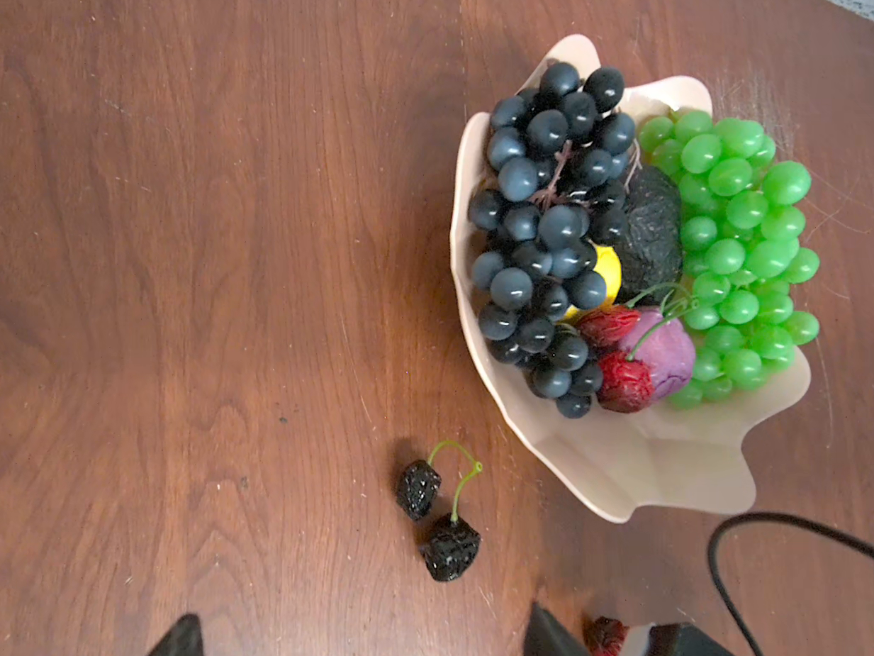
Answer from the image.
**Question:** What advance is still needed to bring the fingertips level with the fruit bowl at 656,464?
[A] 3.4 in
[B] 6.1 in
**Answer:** B

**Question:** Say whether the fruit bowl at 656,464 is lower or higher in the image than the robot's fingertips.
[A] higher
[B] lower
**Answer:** A

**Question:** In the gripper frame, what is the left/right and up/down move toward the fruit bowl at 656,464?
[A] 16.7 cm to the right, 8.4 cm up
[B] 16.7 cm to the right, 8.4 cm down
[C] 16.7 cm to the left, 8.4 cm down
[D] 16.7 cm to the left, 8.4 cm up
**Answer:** B

